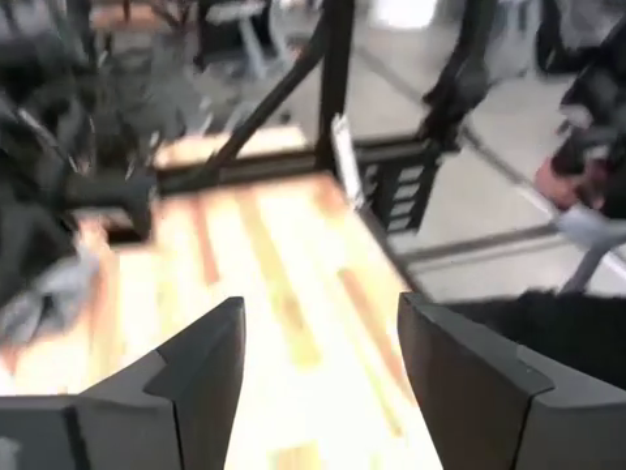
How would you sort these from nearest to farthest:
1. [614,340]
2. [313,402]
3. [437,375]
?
[437,375] < [313,402] < [614,340]

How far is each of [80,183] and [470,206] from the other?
2197mm

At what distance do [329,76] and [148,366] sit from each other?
659 mm

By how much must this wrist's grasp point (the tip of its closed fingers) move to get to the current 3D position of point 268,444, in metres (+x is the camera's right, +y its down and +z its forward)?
(-0.045, 0.181, 0.289)

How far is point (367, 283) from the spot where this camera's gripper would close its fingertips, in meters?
0.47

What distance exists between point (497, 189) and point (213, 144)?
1.98 m

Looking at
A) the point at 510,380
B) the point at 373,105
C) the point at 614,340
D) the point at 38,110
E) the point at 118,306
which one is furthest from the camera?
the point at 373,105

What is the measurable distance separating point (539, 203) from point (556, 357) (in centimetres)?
177.4

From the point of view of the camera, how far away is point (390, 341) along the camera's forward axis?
0.51 metres

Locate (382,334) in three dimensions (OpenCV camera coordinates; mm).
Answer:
(82, 120, 512)

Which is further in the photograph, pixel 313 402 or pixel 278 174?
pixel 278 174

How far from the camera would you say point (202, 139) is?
821mm

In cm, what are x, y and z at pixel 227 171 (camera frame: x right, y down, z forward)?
(-15.1, -11.1, 73.2)

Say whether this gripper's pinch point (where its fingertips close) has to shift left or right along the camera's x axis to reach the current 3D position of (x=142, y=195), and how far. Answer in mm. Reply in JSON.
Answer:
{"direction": "left", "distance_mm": 116}

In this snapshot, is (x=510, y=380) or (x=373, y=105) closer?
(x=510, y=380)

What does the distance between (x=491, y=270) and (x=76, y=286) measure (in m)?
1.75

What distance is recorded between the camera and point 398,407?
442mm

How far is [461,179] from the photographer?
8.019 ft

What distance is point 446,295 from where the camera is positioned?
5.764 ft

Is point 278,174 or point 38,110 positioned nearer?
point 38,110

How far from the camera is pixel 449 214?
2172 millimetres

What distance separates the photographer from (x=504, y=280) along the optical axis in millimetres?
1845

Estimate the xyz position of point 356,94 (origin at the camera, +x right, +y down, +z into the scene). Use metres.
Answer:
(0.309, -1.021, 3.113)

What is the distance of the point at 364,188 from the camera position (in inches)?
33.33

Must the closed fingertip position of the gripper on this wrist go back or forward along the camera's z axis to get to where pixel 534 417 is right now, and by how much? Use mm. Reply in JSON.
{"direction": "back", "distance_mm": 51}

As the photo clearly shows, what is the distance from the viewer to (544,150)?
2.75m

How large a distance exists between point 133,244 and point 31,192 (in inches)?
3.03
